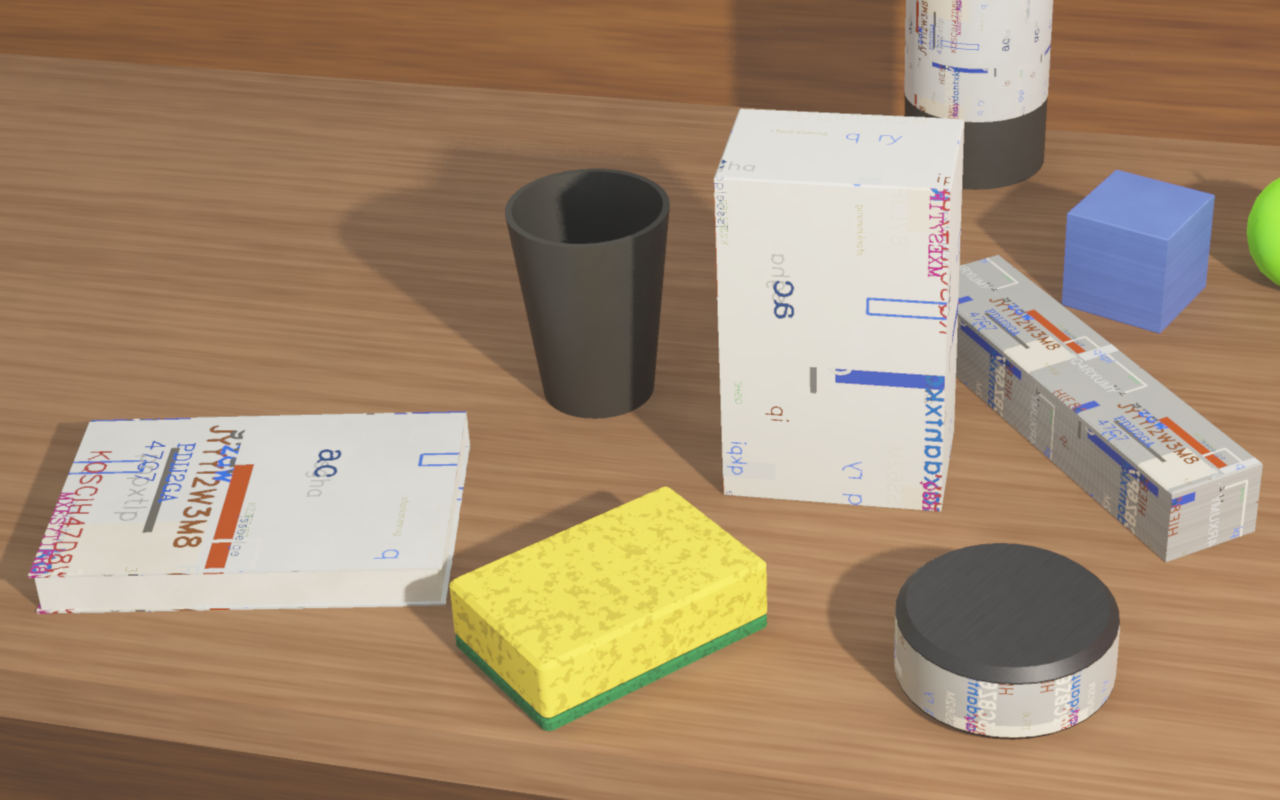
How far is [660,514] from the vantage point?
0.96 m

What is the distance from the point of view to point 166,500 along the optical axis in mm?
1010

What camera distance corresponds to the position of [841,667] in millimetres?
927

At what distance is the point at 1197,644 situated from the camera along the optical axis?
92.9cm

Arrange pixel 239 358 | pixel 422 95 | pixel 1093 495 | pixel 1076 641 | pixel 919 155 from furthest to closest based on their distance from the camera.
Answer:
pixel 422 95
pixel 239 358
pixel 1093 495
pixel 919 155
pixel 1076 641

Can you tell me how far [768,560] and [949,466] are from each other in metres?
0.10

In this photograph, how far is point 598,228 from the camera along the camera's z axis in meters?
1.09

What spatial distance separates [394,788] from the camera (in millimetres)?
1939

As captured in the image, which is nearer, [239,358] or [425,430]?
[425,430]

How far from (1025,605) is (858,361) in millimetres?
135

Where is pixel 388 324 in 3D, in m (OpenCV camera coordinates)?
(-0.124, -0.037, 1.163)

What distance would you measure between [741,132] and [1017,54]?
291mm

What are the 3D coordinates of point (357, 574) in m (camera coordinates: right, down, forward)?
(-0.116, 0.071, 0.966)

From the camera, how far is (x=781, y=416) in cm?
99.9

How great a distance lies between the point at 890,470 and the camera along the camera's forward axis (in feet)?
3.29

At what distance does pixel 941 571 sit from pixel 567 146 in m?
0.48

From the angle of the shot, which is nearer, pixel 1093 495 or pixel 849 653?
pixel 849 653
